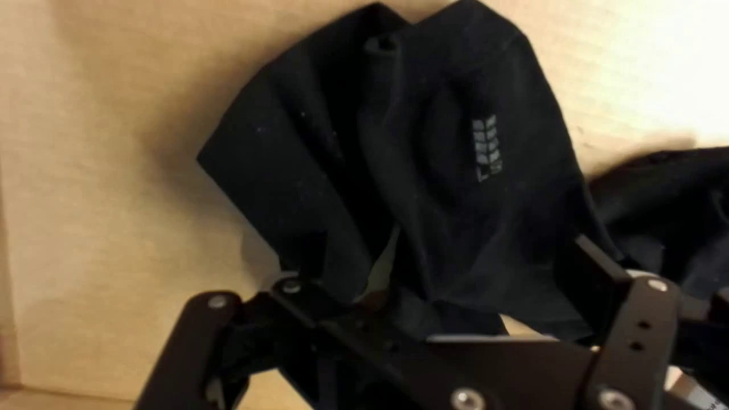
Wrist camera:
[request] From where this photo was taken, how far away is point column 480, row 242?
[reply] I'd estimate 0.166 m.
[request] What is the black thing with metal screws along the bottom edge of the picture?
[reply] It looks like the gripper of the robot or hand-held device that the camera is mounted on.
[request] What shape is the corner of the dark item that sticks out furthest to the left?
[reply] It comes to an angular point, like the corner of a triangle.
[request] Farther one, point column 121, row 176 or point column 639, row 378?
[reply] Point column 121, row 176 is deeper.
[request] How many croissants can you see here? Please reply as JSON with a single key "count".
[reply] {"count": 0}
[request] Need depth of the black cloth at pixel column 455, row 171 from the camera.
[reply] Depth: 0.156 m.
